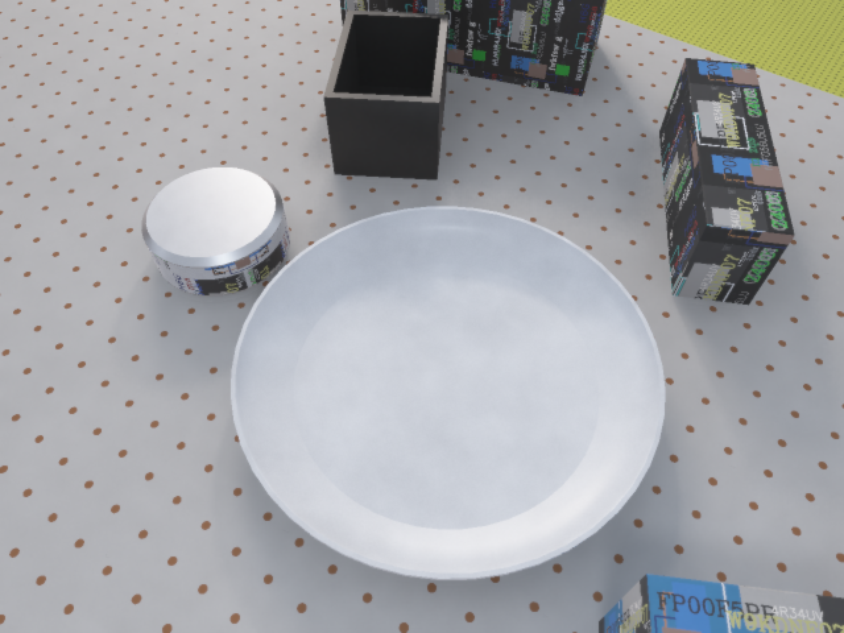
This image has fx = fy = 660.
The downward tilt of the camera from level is 54°.
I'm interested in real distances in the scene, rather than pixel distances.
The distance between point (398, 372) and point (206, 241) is 0.136m.
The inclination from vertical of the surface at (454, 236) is 58°.
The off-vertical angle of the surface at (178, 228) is 90°.
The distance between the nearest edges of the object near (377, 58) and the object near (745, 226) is 0.157m.
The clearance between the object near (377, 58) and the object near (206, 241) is 0.054m.
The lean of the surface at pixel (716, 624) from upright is 90°.
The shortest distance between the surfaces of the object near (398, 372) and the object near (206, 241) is 0.017m.
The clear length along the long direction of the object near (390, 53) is 0.094m.
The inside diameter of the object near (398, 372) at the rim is 0.221m.
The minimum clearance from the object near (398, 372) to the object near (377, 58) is 0.051m.
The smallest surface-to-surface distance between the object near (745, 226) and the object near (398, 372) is 0.039m.
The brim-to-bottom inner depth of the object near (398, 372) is 0.022m.
